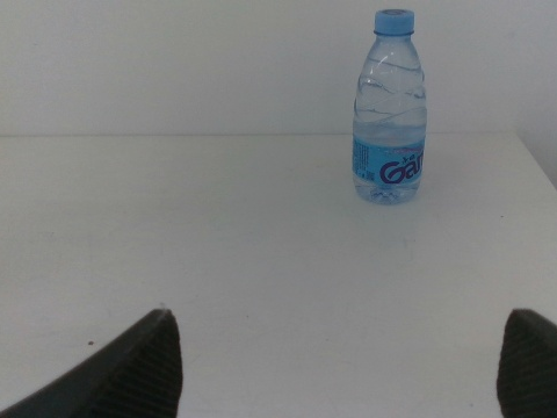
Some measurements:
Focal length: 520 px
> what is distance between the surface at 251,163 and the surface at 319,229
6 inches
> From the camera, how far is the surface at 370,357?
13 inches
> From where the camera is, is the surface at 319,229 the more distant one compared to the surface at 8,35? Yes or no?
no
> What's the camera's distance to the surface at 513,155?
22 inches
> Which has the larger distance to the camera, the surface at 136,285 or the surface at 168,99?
the surface at 168,99
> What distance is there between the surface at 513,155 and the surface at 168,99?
15 inches
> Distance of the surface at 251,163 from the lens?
22 inches
